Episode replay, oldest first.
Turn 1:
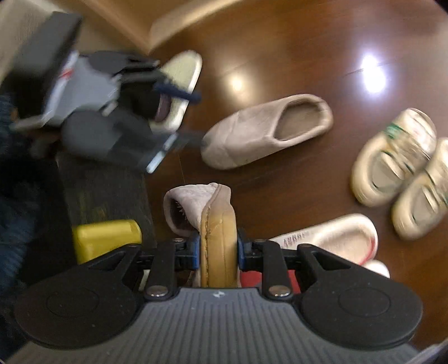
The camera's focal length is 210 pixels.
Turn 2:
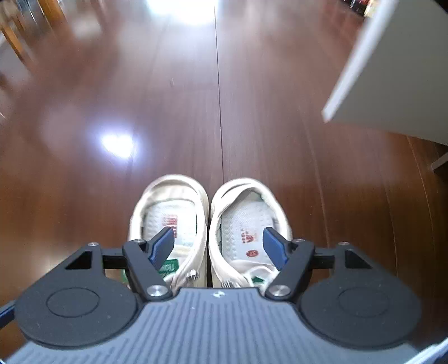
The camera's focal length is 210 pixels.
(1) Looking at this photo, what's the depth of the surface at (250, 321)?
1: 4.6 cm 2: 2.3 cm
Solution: 1: 4.6 cm
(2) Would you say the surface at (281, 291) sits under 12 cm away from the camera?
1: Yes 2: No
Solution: 1: Yes
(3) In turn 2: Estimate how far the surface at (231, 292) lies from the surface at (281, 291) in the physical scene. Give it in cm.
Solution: 1.5 cm
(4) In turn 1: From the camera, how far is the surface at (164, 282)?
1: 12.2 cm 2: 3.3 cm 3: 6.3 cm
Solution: 3: 6.3 cm
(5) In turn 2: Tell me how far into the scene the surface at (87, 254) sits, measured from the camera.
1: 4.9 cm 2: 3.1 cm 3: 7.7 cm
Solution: 3: 7.7 cm
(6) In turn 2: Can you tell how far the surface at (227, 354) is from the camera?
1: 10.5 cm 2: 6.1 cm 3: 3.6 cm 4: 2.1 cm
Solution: 3: 3.6 cm
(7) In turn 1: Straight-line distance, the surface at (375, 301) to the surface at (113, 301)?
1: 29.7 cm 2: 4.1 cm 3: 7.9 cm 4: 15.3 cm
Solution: 3: 7.9 cm
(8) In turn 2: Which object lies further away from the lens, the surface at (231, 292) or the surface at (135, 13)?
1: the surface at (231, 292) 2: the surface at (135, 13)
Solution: 2: the surface at (135, 13)
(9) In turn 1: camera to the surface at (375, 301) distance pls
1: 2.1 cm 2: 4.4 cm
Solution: 2: 4.4 cm
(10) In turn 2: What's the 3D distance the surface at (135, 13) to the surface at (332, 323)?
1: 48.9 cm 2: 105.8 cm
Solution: 2: 105.8 cm
